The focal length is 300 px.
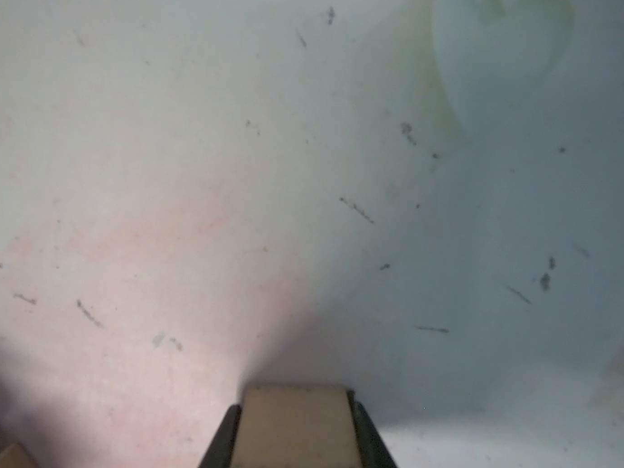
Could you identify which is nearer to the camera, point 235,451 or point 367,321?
point 235,451

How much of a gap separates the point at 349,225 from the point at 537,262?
0.05 m

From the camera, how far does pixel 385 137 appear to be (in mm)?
81

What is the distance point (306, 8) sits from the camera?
7.4 cm

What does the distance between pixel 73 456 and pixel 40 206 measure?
0.257ft

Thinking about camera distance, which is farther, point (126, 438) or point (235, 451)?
point (126, 438)

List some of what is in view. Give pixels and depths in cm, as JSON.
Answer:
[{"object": "held block", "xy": [296, 435], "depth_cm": 7.5}]

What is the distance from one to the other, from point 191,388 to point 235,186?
0.06m

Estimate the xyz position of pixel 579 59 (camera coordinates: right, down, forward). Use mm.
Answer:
(63, -39, 79)

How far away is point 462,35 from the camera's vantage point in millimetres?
77

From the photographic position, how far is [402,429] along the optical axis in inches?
3.80

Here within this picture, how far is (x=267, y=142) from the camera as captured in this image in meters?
0.08

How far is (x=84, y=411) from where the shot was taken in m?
0.09

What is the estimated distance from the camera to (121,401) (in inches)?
3.60

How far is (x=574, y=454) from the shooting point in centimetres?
10.0

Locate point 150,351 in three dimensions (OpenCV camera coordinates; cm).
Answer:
(-5.0, 3.4, 8.9)

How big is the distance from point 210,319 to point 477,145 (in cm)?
8.5
